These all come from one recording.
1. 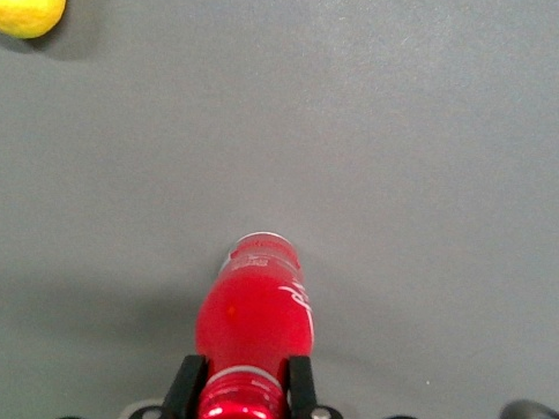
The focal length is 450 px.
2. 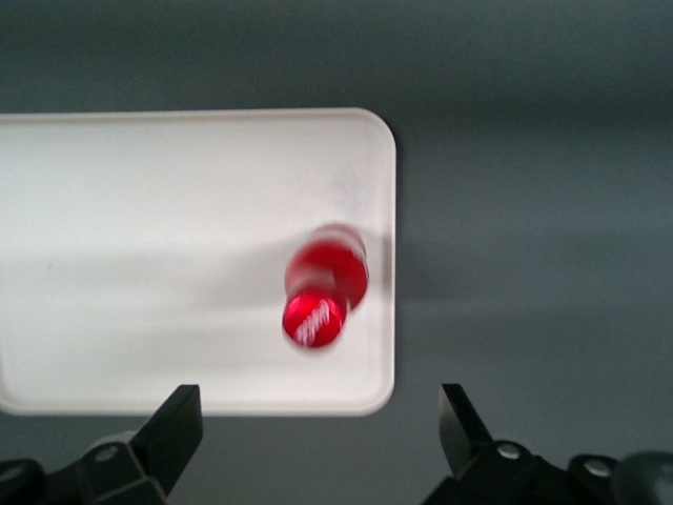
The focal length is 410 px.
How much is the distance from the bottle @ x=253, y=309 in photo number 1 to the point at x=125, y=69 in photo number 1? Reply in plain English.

The 3D distance between the bottle @ x=253, y=309 in photo number 1 and the point at x=125, y=69 in photo number 1 comes to 0.190 m.

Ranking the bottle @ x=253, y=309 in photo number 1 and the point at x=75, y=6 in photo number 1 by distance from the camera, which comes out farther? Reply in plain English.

Given the bottle @ x=253, y=309 in photo number 1 and the point at x=75, y=6 in photo number 1, the farther one from the lens is the point at x=75, y=6 in photo number 1.

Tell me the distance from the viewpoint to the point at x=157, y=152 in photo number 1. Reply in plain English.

The point at x=157, y=152 in photo number 1 has a depth from the camera of 0.284 m.

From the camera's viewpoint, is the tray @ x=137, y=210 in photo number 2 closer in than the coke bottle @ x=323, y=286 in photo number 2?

no

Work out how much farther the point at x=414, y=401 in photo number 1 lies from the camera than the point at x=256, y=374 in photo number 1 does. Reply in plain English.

The point at x=414, y=401 in photo number 1 is farther from the camera than the point at x=256, y=374 in photo number 1 by 0.188 m.

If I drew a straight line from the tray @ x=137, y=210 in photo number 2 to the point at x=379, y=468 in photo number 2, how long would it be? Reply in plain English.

The Euclidean distance from the tray @ x=137, y=210 in photo number 2 to the point at x=379, y=468 in photo number 2 measures 0.325 m.

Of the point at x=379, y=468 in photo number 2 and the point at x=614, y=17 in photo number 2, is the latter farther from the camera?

no

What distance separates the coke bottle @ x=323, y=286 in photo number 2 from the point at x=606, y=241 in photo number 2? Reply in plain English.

The distance separating the coke bottle @ x=323, y=286 in photo number 2 and the point at x=606, y=241 in photo number 2 is roughly 0.292 m.

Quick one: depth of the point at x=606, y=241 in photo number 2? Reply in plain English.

The depth of the point at x=606, y=241 in photo number 2 is 0.349 m.

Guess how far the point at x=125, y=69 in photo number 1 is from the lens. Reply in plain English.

Seen from the camera, the point at x=125, y=69 in photo number 1 lies at a depth of 0.277 m.

